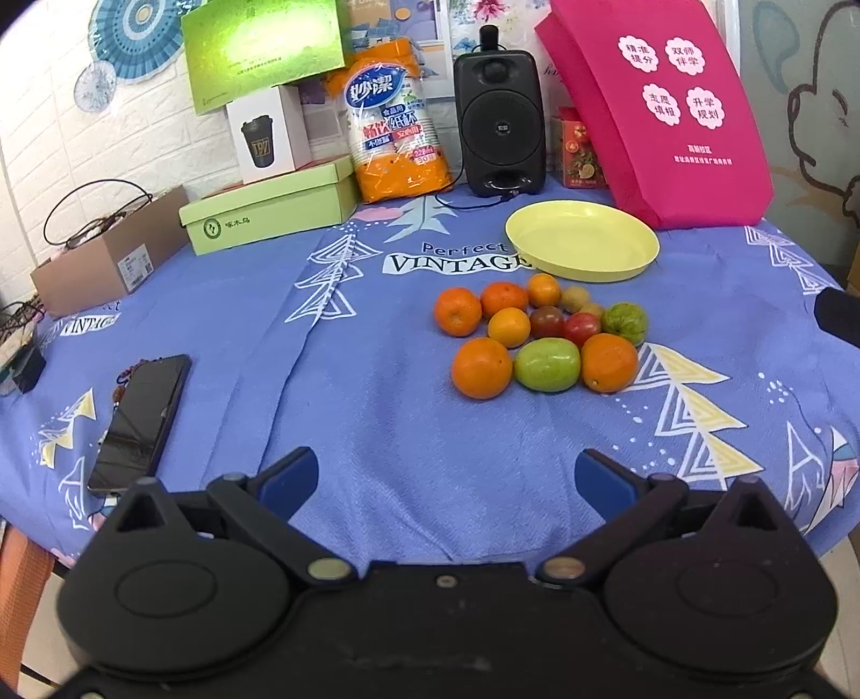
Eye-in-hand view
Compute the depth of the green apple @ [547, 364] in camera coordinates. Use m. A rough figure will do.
about 0.26 m
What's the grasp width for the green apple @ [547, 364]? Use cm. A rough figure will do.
about 5 cm
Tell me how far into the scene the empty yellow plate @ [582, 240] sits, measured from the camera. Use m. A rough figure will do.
about 0.45 m
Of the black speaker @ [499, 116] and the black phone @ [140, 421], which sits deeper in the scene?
the black speaker
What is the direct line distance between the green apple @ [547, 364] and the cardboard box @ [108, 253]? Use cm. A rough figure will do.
about 66 cm
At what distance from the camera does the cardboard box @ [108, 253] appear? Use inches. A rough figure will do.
about 18 in
